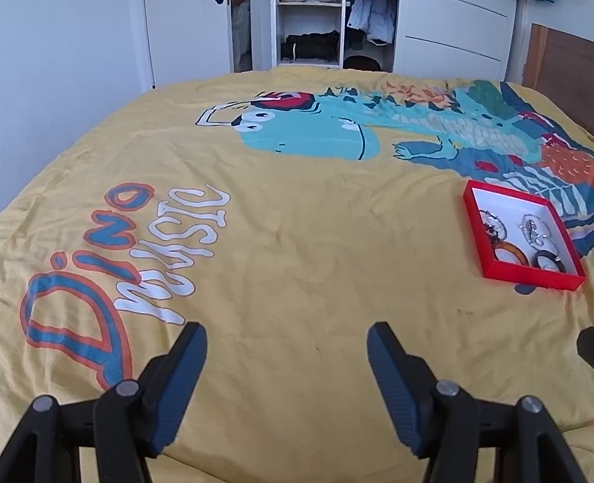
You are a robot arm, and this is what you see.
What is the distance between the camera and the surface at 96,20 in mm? 1335
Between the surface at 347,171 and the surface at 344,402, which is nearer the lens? surface at 344,402
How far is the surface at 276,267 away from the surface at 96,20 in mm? 2192
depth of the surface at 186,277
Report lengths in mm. 366
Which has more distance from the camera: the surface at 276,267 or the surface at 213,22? surface at 213,22
